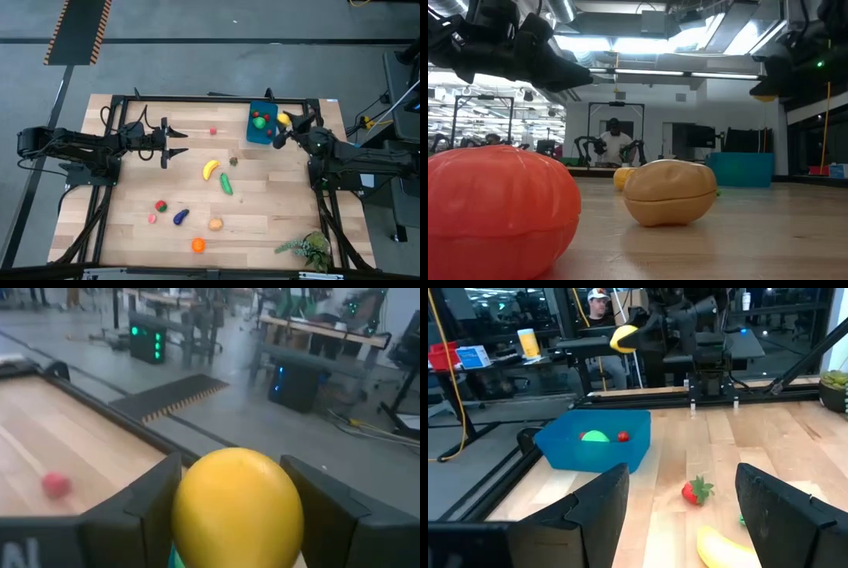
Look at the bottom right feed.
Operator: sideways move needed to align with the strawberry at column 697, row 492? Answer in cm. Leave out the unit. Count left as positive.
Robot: -3.7
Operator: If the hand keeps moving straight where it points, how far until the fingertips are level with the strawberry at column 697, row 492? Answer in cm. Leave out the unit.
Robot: 18.8
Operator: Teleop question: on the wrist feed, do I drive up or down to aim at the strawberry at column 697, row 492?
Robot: down
